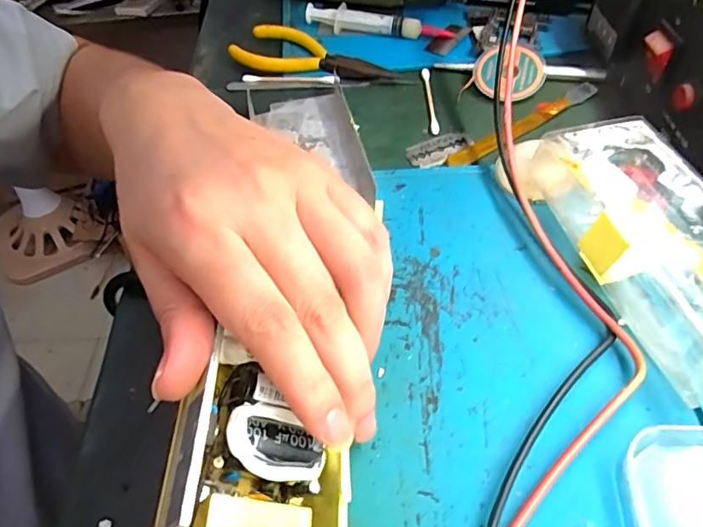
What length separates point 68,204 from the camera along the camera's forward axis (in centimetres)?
132.1

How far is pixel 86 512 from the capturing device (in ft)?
0.642

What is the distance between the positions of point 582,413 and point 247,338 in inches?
5.30

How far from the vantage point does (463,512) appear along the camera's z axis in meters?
0.186

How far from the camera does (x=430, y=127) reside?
0.331m

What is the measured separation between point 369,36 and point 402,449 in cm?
32.2

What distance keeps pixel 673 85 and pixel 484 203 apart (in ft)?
0.361

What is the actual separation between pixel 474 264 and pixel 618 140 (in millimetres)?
92

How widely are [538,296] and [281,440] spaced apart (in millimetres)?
137

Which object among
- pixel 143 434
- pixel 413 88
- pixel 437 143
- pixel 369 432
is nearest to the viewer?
pixel 369 432

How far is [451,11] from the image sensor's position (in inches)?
16.40

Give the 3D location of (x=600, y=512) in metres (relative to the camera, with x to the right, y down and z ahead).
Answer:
(0.089, 0.089, 0.183)

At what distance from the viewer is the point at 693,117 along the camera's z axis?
25.6 cm

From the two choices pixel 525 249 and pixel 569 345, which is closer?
pixel 569 345

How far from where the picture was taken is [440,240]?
0.879ft

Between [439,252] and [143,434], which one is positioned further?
[439,252]

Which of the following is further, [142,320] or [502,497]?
[142,320]

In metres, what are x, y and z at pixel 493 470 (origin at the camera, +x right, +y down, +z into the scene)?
(0.053, 0.078, 0.194)

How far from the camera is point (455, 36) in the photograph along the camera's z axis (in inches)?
15.39

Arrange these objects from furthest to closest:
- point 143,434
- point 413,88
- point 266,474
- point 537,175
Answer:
1. point 413,88
2. point 537,175
3. point 143,434
4. point 266,474

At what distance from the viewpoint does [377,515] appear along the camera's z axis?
0.188 metres

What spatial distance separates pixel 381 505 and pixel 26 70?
30.9 cm

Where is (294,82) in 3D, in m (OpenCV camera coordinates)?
(-0.041, -0.131, 0.371)
